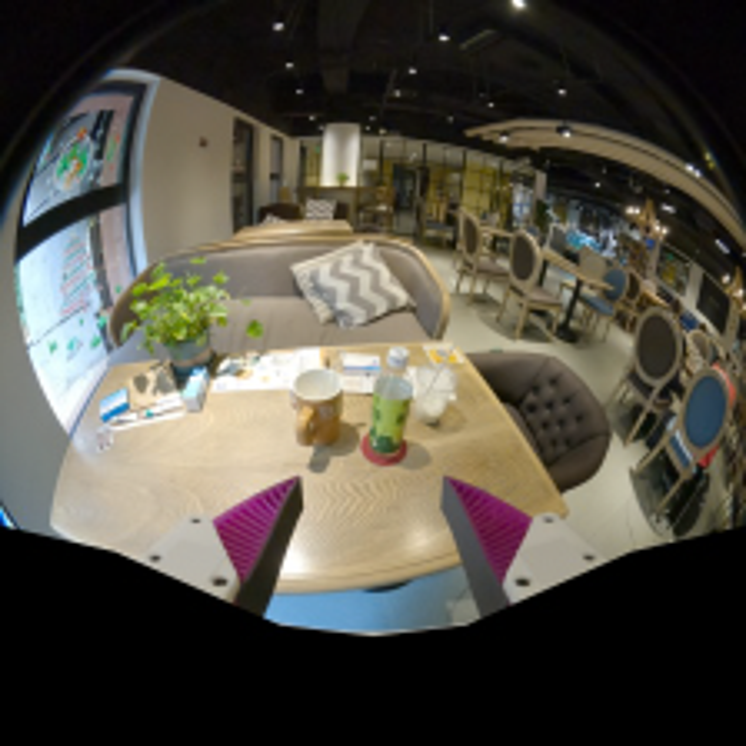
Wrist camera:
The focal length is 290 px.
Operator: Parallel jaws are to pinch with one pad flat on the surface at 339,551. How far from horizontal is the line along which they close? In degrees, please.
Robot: 90
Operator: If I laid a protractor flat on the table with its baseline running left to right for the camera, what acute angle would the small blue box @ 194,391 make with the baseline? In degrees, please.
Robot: 77
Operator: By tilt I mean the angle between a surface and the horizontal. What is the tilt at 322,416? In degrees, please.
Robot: 88
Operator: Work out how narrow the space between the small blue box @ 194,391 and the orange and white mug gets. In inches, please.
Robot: 10
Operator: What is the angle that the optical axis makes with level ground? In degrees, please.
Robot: 37
